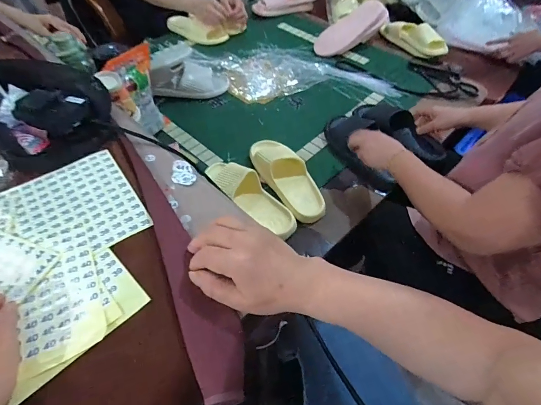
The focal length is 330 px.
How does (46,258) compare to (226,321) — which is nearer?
(226,321)

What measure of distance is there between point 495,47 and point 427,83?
395mm

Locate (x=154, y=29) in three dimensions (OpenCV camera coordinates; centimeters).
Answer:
(-47.8, -71.4, 137.2)

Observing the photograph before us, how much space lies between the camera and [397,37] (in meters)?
1.279

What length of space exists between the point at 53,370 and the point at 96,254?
0.385 ft

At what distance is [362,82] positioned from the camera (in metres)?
1.069

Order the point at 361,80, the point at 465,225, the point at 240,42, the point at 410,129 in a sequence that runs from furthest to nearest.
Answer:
1. the point at 240,42
2. the point at 361,80
3. the point at 410,129
4. the point at 465,225

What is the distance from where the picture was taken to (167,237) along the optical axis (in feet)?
1.221

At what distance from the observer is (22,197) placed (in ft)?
1.397

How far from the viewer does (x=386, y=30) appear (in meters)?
1.302

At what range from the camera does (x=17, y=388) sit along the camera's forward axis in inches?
11.00

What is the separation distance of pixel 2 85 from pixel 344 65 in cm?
93.9

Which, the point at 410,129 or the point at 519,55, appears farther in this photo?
the point at 519,55

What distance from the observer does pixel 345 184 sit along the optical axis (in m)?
0.801

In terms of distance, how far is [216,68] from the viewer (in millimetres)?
1120

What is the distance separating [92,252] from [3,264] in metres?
0.090

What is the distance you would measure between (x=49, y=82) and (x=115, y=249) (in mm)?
366

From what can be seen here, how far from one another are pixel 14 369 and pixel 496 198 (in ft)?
1.861

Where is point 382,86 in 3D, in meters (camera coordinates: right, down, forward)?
(0.365, -0.376, 1.045)

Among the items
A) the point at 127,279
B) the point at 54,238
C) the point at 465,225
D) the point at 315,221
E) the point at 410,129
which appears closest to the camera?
the point at 127,279

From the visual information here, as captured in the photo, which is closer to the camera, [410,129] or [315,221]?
[315,221]

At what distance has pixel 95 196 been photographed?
1.383 ft

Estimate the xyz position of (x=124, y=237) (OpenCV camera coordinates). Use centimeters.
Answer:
(-16.6, 4.0, 38.2)
